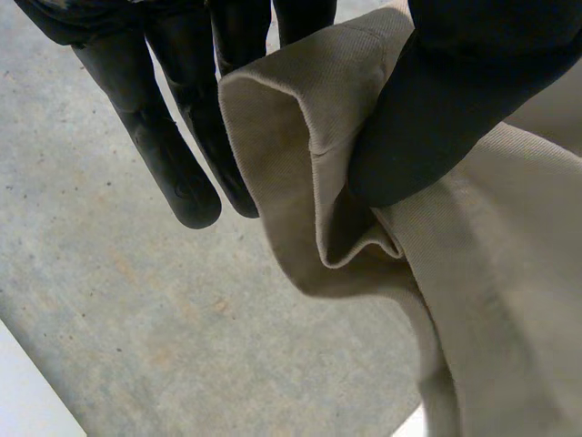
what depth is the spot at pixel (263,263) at 72.6 cm
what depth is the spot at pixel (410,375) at 72.1 cm
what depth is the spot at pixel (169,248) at 70.8 cm
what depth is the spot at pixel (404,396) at 71.2 cm
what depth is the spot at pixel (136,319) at 67.7 cm
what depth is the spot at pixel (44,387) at 62.3 cm
